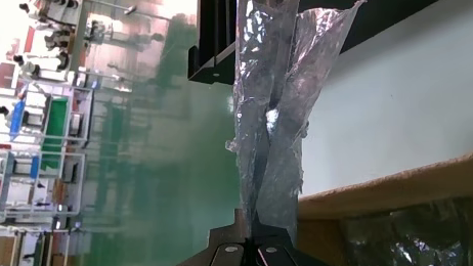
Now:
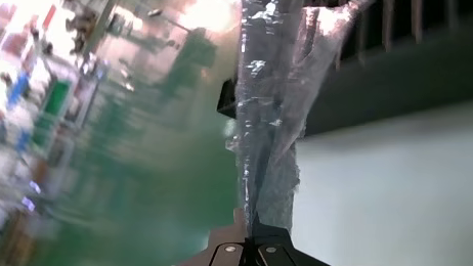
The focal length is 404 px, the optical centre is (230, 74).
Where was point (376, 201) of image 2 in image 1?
[355, 124]
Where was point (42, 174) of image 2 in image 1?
[62, 193]
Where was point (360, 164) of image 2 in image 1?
[335, 94]
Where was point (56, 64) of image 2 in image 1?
[48, 85]
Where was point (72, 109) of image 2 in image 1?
[74, 125]
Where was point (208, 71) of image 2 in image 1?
hidden
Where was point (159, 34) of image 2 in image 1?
[141, 30]
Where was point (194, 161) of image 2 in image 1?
[201, 143]
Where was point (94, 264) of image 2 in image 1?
[132, 264]
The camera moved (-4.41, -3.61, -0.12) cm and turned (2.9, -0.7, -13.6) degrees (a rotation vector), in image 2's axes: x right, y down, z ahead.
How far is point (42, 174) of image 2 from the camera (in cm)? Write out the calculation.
Same point in image 1: (62, 193)
Lens distortion: small
Corrected for the turn = (62, 193) rotated by (-2.9, 0.7, 13.6) degrees = (40, 172)
Disparity in x = 40 - 42 = -2 px, too small to triangulate
Estimated depth ≈ 602.7 cm
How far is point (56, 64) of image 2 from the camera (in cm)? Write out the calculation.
Same point in image 1: (48, 85)
Lens distortion: small
Corrected for the turn = (48, 85) rotated by (-2.9, 0.7, 13.6) degrees = (54, 63)
Disparity in x = 54 - 56 = -2 px, too small to triangulate
Estimated depth ≈ 648.1 cm
